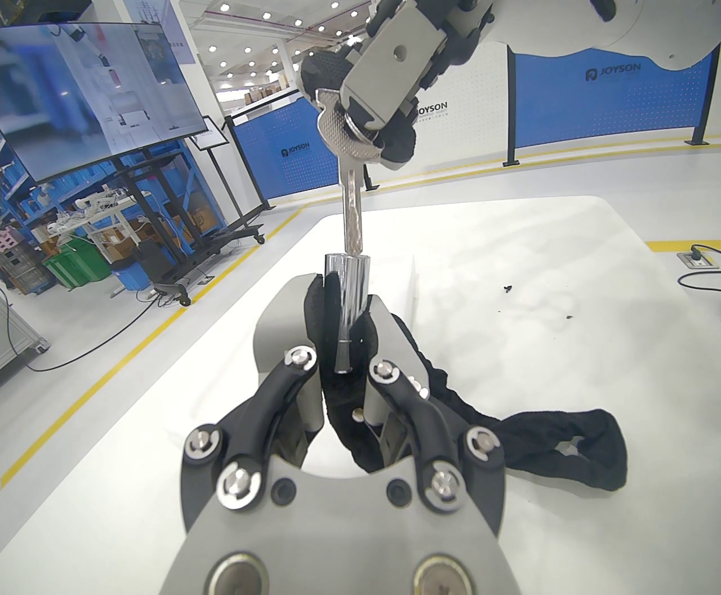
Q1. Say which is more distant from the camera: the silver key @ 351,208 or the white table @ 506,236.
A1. That's the white table.

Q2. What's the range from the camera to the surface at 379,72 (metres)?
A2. The depth is 0.096 metres.

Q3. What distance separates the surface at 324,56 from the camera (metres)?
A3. About 0.109 metres from the camera.

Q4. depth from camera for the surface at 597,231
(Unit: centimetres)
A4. Its depth is about 38.7 centimetres.

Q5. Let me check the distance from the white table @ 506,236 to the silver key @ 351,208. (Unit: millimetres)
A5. Roughly 423 millimetres in a straight line.

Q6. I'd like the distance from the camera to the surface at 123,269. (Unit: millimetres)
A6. Around 2459 millimetres.

